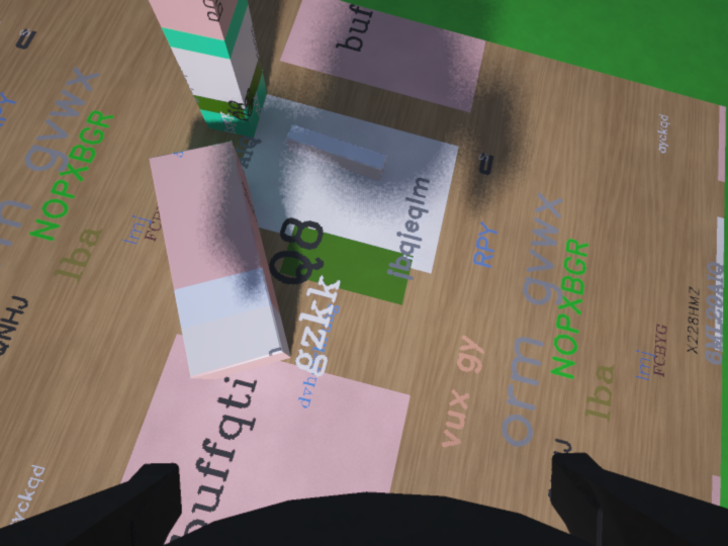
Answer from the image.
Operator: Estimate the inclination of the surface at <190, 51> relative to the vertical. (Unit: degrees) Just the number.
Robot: 0
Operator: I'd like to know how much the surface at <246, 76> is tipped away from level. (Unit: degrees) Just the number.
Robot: 90
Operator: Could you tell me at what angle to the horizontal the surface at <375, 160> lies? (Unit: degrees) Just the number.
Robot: 1
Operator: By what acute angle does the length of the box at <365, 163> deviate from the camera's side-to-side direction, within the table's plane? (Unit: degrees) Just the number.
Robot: 18
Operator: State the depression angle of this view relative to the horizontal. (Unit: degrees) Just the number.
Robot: 74
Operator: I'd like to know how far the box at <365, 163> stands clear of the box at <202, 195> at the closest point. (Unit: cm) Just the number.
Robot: 3
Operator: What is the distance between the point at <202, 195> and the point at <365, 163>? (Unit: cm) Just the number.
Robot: 9
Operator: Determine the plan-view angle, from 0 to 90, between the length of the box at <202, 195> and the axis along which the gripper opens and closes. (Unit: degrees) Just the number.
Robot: 75
